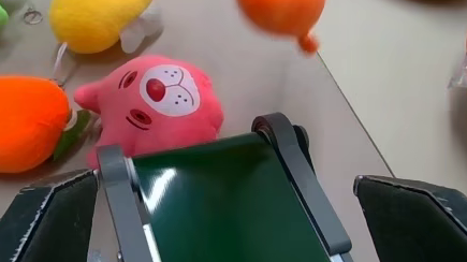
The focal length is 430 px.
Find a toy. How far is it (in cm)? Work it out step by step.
Location: (157, 103)
Endpoints: (100, 116), (212, 90)
Size in pixels = sqrt((212 - 100)^2 + (116 - 90)^2) = 115 px
Actual size ≈ 7.9 cm
Distance from the camera = focal length * actual size / size in pixels = 430 * 7.9 / 115 = 29.5 cm
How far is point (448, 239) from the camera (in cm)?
6.8
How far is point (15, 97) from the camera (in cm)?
27.2
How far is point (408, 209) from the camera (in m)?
0.080
